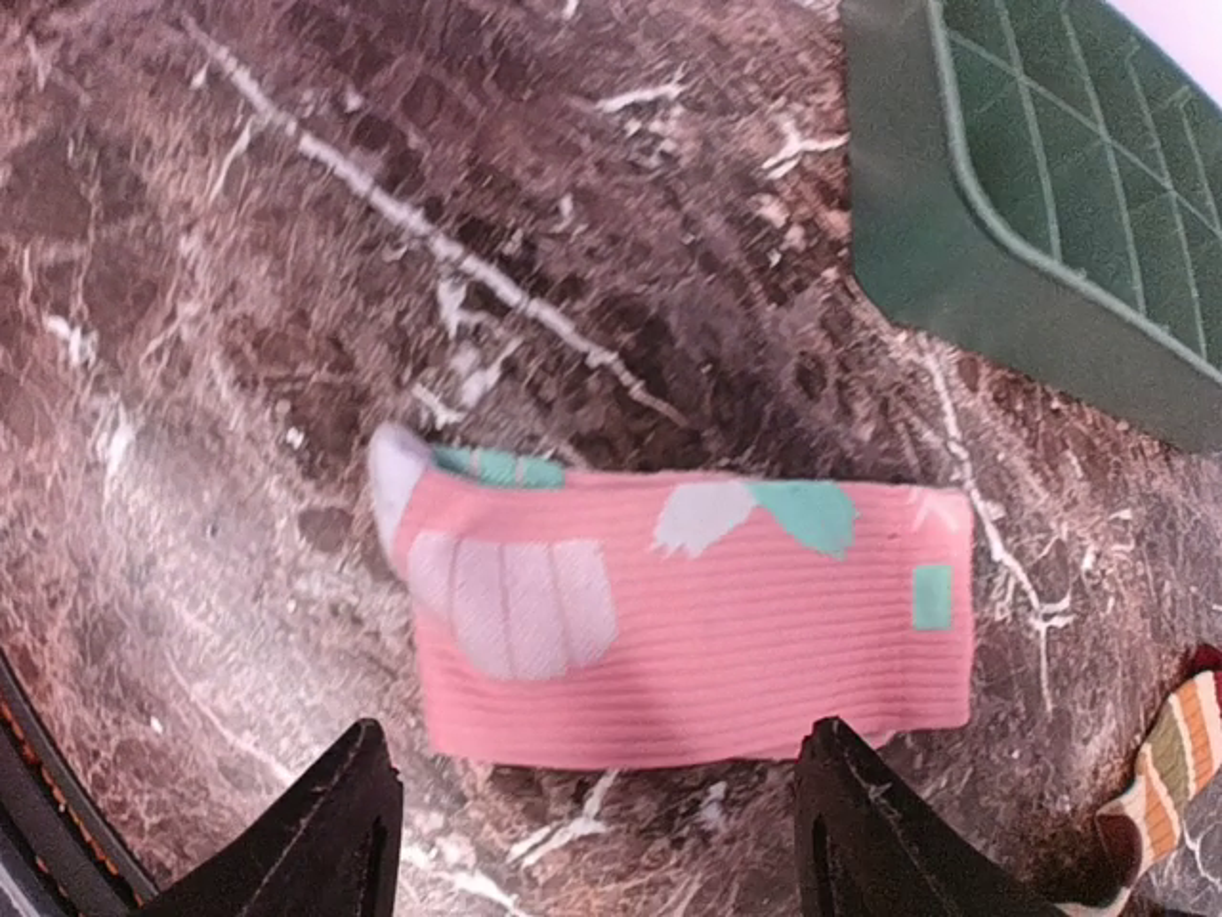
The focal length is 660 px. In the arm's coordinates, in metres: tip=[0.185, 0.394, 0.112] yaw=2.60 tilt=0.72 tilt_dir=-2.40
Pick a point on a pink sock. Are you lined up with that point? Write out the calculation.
Pink sock: at (613, 619)
Spot straight below the gripper: (527, 717)
Gap right in the image ≈ 0.023 m
Gap up in the image ≈ 0.027 m
Image right, in the arm's axes = (cos(yaw), sin(yaw)) = (cos(2.60), sin(2.60)) = (-0.857, 0.516)
Image up, in the arm's axes = (-sin(yaw), cos(yaw)) = (-0.516, -0.857)
Move = gap right · image right + gap up · image up = 0.023 · (-0.857, 0.516) + 0.027 · (-0.516, -0.857) = (-0.034, -0.011) m
Target = tip + move = (0.185, 0.394) + (-0.034, -0.011) = (0.151, 0.383) m
Distance to move = √((-0.034)² + (-0.011)²) = 0.036 m
Lined up (within 0.02 m)? 0.036 ≥ 0.02, so no
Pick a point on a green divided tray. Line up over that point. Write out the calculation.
Green divided tray: at (1037, 153)
Spot straight below the gripper: (527, 717)
Gap right in the image ≈ 0.184 m
Gap up in the image ≈ 0.190 m
Image right, in the arm's axes = (cos(yaw), sin(yaw)) = (cos(2.60), sin(2.60)) = (-0.857, 0.516)
Image up, in the arm's axes = (-sin(yaw), cos(yaw)) = (-0.516, -0.857)
Move = gap right · image right + gap up · image up = 0.184 · (-0.857, 0.516) + 0.190 · (-0.516, -0.857) = (-0.256, -0.068) m
Target = tip + move = (0.185, 0.394) + (-0.256, -0.068) = (-0.071, 0.326) m
Distance to move = √((-0.256)² + (-0.068)²) = 0.265 m
Already lined up (within 0.02 m)? 0.265 ≥ 0.02, so no
